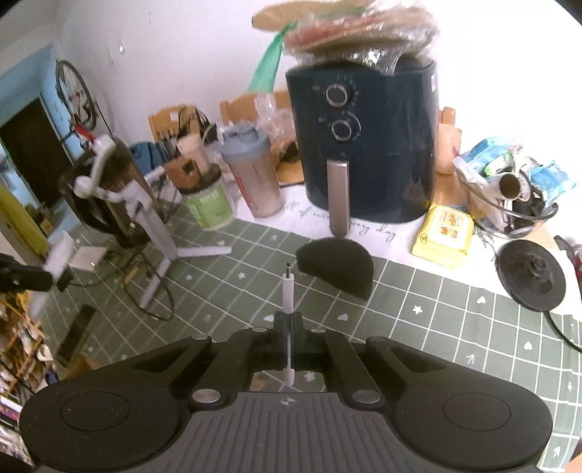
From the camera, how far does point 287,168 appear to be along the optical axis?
2.260 ft

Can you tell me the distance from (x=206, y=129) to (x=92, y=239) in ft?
1.726

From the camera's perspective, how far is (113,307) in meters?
0.480

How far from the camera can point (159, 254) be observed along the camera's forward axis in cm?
56.1

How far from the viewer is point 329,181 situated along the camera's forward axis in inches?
15.52

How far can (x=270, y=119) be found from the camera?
0.664 metres

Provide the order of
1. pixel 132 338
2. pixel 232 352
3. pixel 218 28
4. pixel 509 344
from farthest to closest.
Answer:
1. pixel 218 28
2. pixel 132 338
3. pixel 509 344
4. pixel 232 352

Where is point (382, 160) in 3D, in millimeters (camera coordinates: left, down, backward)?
(-143, -141, -380)

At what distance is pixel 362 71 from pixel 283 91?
1.617ft

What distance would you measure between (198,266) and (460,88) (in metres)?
0.718

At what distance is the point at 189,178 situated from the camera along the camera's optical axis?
0.483m

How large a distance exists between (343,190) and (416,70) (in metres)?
0.213

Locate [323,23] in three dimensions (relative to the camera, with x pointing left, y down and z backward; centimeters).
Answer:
(-4.1, -26.8, -23.3)

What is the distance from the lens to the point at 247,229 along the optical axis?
1.811 ft

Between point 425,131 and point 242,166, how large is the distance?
1.023 ft

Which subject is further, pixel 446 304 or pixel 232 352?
pixel 446 304

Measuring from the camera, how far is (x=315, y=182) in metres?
0.495

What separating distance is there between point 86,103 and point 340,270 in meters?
2.259

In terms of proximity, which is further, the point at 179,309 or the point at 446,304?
the point at 179,309

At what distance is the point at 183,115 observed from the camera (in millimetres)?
1091

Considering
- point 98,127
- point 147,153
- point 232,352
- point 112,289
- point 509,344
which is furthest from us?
point 98,127

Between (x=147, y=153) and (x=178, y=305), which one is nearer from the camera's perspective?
(x=178, y=305)

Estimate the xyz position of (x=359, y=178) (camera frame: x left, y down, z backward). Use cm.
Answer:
(-11.5, -12.1, -41.8)
